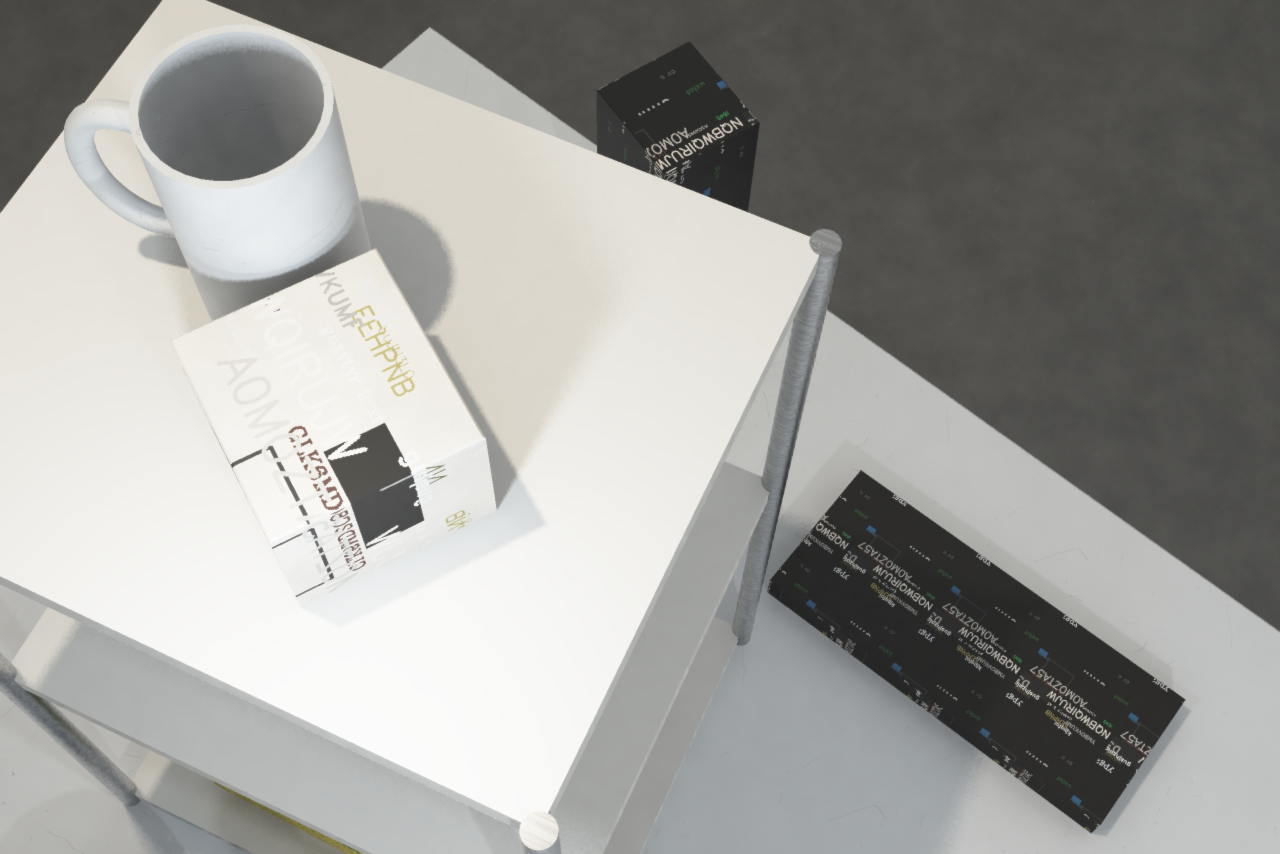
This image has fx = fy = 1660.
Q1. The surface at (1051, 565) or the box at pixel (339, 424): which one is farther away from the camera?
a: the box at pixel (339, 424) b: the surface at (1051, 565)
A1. b

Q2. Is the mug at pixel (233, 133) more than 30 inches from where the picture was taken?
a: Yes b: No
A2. b

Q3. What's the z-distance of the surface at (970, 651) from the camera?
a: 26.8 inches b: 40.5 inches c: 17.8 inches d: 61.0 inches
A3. b

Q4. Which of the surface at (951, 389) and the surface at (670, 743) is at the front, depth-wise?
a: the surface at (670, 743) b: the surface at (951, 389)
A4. a

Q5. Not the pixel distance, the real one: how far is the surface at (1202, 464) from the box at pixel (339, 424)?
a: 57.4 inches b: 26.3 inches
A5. a

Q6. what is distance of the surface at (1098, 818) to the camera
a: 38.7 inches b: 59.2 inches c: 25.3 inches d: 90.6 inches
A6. a

